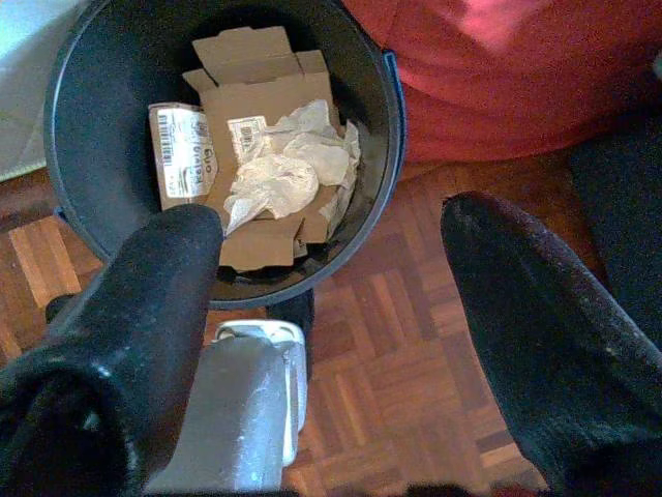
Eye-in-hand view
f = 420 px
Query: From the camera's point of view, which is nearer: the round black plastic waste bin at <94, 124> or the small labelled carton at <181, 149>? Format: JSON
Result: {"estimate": "round black plastic waste bin"}
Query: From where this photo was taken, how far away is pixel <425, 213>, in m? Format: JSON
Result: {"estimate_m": 0.636}
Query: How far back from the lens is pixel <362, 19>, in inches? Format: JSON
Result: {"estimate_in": 12.4}
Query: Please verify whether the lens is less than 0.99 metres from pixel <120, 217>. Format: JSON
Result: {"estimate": true}
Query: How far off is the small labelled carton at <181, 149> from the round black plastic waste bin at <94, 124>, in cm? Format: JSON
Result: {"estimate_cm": 10.2}
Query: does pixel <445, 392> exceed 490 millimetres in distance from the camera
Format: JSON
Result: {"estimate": true}
